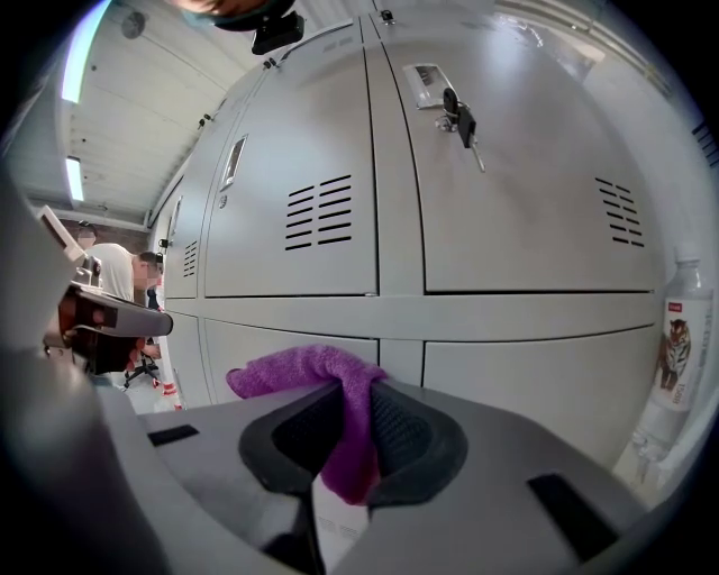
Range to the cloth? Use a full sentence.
In this image, the depth of the cloth is roughly 4.2 inches.
